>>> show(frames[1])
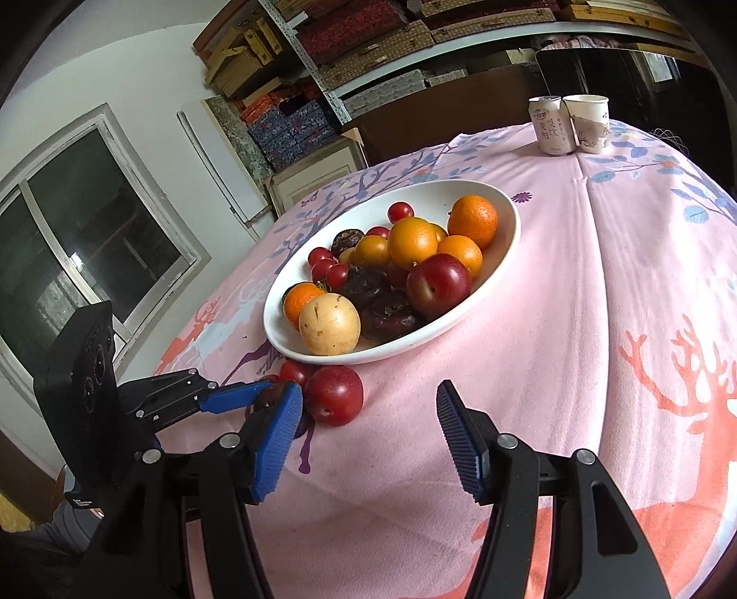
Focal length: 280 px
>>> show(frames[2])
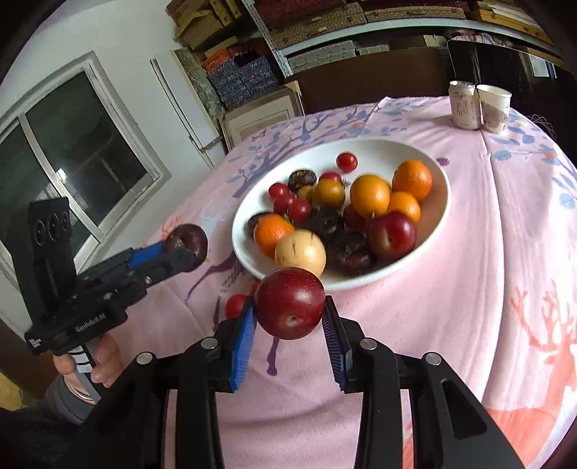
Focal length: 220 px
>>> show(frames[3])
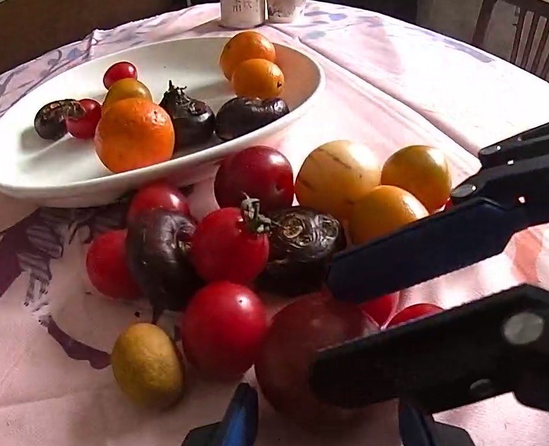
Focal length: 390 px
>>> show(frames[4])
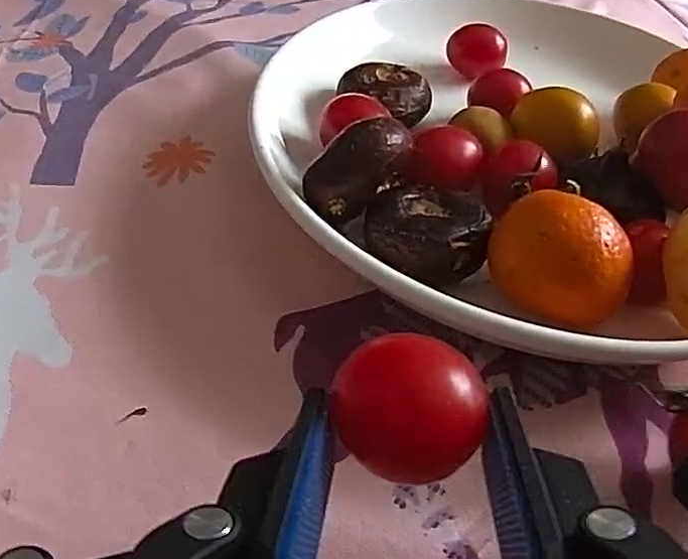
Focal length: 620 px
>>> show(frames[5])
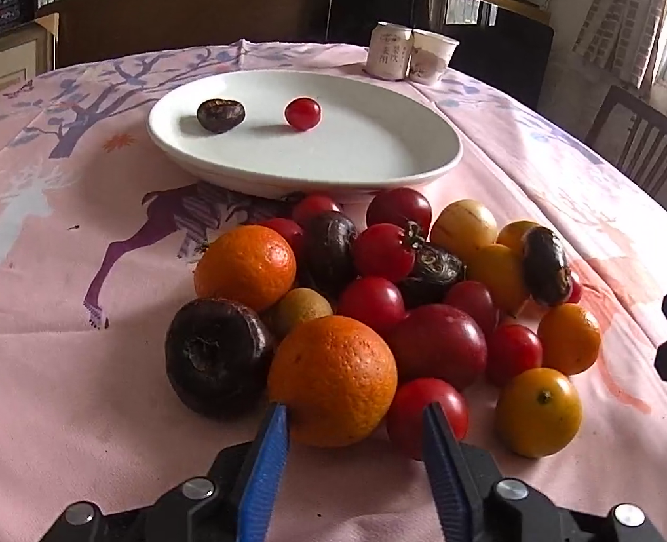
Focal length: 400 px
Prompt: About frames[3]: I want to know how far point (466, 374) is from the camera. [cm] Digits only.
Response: 6.0

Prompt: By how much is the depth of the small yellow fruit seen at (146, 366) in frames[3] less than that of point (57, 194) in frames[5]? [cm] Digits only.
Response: 13.5

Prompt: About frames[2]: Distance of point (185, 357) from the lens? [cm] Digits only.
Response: 6.7

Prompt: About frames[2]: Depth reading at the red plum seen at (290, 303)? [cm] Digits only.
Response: 10.1

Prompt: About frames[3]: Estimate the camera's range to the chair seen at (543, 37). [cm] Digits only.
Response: 71.3

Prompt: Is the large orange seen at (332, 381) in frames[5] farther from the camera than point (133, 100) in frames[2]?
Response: No

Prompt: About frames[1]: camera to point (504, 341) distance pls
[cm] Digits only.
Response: 16.4

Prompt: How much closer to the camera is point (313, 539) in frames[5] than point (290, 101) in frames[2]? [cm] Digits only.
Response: 97.6

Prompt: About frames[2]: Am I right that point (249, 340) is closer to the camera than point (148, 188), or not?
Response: Yes

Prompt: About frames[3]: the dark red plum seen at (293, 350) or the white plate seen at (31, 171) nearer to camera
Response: dark red plum

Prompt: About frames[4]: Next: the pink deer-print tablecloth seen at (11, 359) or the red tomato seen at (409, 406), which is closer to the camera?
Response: red tomato

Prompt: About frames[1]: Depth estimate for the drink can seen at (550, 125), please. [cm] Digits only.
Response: 27.6

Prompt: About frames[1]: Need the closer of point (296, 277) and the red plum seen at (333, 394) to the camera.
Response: red plum seen at (333, 394)

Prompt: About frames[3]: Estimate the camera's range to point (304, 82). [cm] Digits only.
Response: 27.8

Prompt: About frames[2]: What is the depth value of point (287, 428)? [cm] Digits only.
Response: 12.2

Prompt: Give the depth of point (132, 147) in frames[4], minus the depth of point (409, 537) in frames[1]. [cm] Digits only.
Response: 17.1

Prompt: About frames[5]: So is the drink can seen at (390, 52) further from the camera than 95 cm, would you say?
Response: No

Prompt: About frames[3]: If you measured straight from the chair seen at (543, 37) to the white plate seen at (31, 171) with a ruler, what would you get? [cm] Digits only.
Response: 101.9

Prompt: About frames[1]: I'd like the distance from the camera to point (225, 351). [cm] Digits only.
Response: 33.1

